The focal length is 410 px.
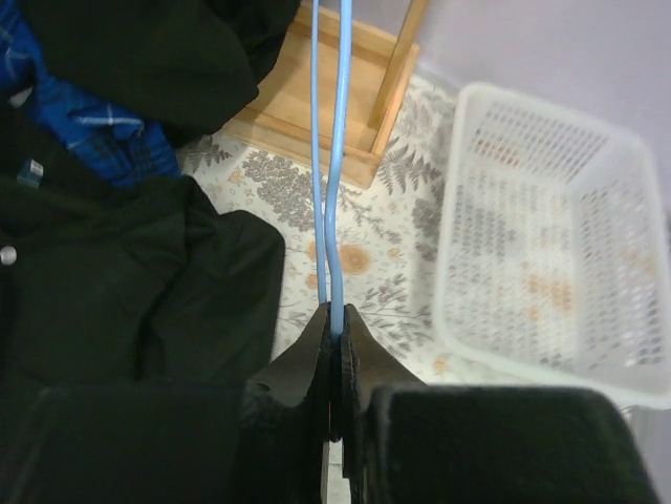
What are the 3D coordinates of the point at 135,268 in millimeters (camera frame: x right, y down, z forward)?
(-196, 11, 393)

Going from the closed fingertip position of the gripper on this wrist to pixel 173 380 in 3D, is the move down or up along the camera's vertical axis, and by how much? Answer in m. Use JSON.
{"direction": "down", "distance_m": 0.095}

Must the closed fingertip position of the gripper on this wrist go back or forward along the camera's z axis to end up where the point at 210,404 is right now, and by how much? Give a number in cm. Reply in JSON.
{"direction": "back", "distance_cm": 11.7}

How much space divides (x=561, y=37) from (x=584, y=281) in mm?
325

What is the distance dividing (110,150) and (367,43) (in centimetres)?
39.4

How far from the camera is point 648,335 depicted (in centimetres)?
43.6

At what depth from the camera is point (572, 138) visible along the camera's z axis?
539 mm

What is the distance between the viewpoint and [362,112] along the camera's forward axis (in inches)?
22.88

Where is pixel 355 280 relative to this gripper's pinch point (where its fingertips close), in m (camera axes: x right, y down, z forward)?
(0.020, 0.010, 0.336)

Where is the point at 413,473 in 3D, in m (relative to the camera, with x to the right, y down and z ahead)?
(0.005, 0.016, 0.029)

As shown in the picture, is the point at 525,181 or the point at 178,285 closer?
the point at 178,285

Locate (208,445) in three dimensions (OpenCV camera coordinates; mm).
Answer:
(-10, 14, 31)

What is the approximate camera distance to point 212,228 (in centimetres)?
40.9

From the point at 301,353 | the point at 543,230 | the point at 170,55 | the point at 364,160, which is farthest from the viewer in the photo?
the point at 543,230

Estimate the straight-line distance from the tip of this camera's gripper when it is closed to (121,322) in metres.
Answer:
0.300

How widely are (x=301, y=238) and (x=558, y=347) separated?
1.117 feet

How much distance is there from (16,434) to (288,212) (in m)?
0.331

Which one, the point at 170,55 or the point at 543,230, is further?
the point at 543,230

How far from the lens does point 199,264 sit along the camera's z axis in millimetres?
426

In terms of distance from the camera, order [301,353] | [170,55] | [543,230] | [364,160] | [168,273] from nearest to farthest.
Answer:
[301,353] < [170,55] < [168,273] < [364,160] < [543,230]

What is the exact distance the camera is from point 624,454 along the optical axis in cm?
3.0

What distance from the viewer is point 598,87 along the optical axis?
1.864 ft

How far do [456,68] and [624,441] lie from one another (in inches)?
27.95

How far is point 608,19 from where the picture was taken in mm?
499

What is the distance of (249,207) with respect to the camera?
49.7 centimetres

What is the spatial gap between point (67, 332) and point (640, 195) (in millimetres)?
650
